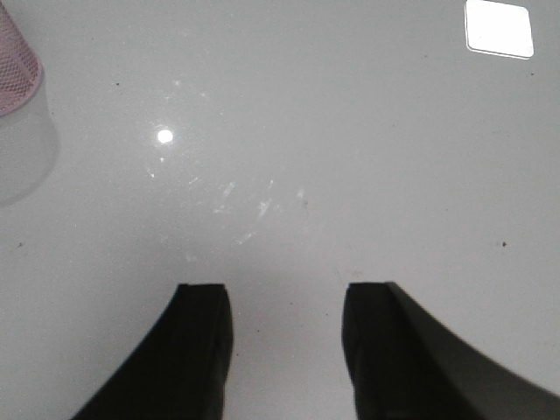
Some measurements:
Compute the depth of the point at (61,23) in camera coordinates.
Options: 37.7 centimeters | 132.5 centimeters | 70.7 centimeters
37.7 centimeters
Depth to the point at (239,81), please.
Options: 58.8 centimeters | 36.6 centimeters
36.6 centimeters
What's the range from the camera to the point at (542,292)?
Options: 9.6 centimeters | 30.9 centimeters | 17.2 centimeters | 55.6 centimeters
30.9 centimeters
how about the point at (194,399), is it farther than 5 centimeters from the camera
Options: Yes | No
Yes
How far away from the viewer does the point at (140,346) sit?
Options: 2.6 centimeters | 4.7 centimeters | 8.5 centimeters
8.5 centimeters
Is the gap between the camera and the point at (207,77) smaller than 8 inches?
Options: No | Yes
No
